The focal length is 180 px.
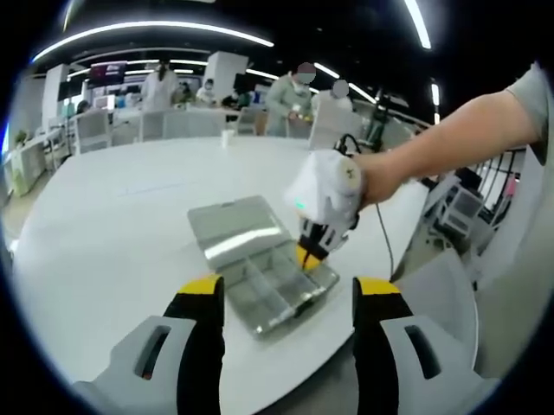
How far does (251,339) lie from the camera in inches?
7.71

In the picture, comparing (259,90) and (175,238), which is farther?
(259,90)

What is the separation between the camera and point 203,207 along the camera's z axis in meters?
0.310

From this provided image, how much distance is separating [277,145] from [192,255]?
1.004m

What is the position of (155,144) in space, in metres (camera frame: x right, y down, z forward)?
(-0.705, -0.302, 0.790)

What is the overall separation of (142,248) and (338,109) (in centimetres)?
141.4

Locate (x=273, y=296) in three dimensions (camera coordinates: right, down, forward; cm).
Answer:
(-1.6, 13.3, 22.9)

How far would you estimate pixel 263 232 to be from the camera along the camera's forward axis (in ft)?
1.109

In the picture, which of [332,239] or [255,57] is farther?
[255,57]

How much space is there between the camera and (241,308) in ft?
0.774

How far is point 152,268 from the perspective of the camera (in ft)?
0.796

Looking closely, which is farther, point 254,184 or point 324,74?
point 324,74

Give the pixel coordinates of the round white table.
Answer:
(112, 216)

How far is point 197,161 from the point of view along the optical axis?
0.686 m

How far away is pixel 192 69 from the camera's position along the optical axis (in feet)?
11.527

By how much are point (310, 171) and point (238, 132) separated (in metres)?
2.836

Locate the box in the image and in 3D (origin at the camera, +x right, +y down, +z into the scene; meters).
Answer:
(260, 298), at (-0.039, 0.156, 0.259)

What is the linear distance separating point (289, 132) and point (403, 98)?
4292 millimetres

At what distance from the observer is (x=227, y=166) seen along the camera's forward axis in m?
0.700
